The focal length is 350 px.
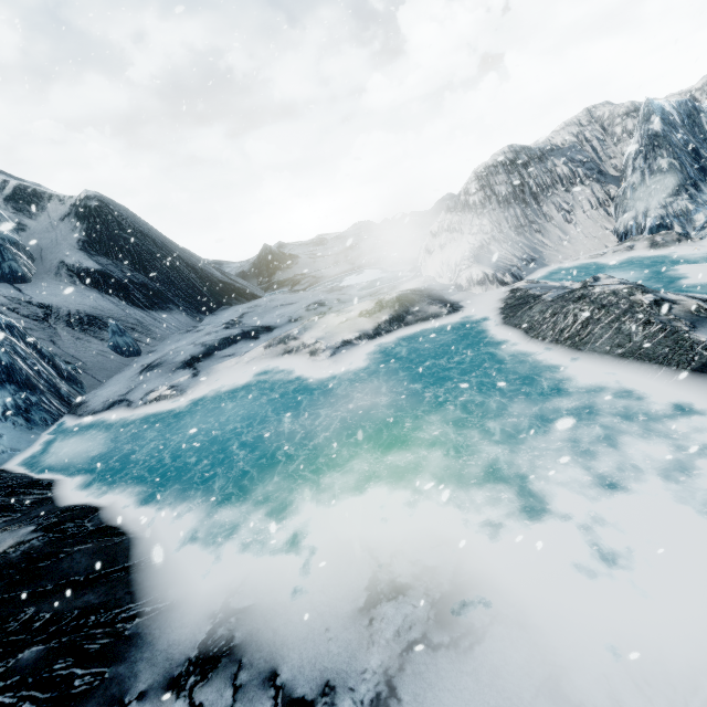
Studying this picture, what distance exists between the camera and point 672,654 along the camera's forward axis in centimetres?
309

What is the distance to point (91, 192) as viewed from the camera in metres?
25.4

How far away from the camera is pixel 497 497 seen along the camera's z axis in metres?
5.13

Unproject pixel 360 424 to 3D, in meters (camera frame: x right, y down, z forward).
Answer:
(0.16, 1.60, 7.95)

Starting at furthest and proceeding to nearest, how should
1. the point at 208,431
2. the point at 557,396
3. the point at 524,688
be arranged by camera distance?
1. the point at 208,431
2. the point at 557,396
3. the point at 524,688

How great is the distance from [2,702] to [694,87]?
99.6 ft

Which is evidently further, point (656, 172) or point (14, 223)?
point (14, 223)

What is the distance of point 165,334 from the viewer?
807 inches

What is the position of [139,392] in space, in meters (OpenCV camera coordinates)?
(-8.12, 1.49, 13.43)

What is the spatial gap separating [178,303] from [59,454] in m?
14.6

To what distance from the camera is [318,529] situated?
211 inches

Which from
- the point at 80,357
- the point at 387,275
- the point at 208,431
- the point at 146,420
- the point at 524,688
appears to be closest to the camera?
the point at 524,688

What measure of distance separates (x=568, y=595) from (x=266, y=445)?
6.28 m

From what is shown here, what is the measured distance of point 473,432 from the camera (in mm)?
6625

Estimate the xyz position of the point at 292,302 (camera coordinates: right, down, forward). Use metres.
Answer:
(-3.86, -3.24, 22.27)

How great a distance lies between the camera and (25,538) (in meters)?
6.03

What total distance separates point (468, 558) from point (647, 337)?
5902 mm

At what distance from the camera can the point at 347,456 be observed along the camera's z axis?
702 cm

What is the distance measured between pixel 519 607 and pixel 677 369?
5.24 meters

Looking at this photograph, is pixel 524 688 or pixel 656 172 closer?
pixel 524 688

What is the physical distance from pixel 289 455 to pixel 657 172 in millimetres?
18331

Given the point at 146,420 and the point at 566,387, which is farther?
the point at 146,420

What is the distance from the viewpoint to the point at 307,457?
7.37 metres
